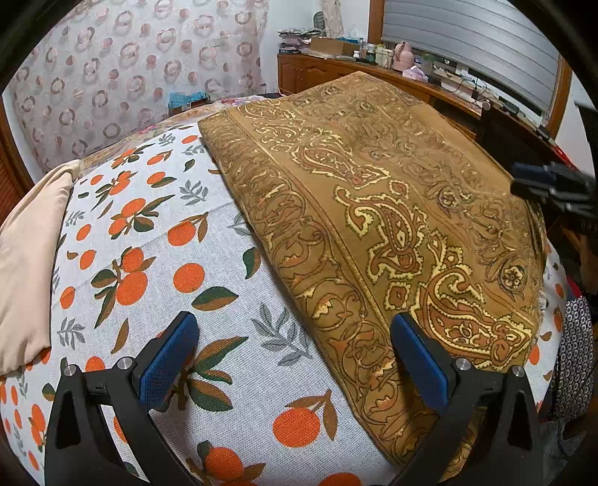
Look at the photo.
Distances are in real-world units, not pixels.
Point (208, 368) and point (397, 377): distance?
9.2 cm
depth from camera for point (197, 343)
10.8 cm
Locate the mustard paisley scarf and estimate the distance from the camera (cm). Write "skip" for anything that's not in the picture.
(373, 224), 11.3 cm
